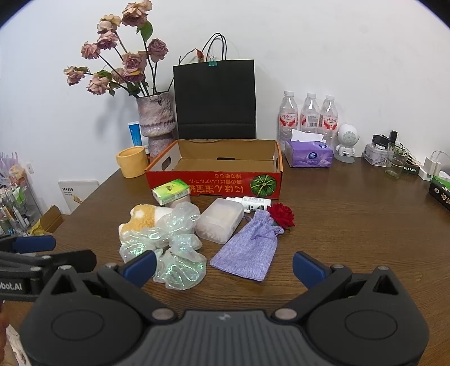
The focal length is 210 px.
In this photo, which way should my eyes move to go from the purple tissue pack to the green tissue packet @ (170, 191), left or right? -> left
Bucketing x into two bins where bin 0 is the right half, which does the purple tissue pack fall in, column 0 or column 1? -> column 0
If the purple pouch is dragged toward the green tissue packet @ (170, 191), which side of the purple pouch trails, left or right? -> right
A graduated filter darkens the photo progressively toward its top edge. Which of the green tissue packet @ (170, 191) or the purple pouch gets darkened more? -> the green tissue packet
